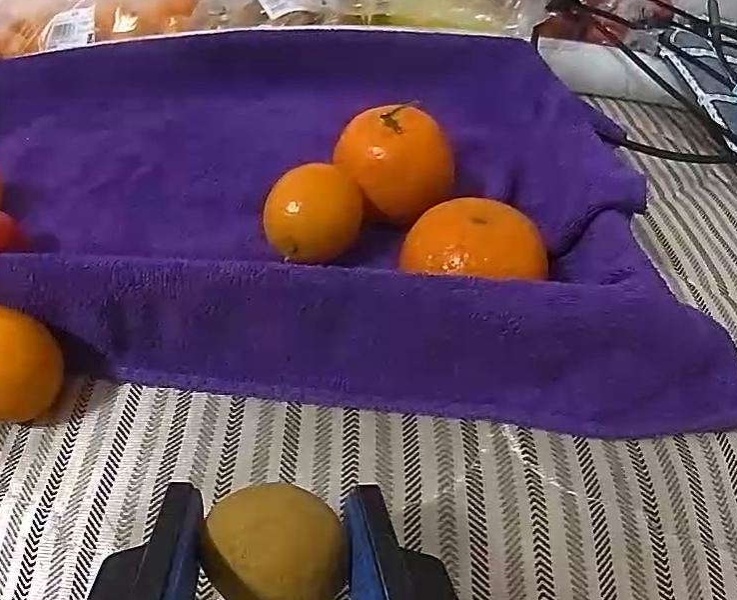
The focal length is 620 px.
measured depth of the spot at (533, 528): 13.8 centimeters
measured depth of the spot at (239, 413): 16.5 centimeters
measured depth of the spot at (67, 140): 28.5 centimeters
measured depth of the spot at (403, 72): 30.3 centimeters
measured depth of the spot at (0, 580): 12.1 centimeters
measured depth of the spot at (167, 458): 15.2 centimeters
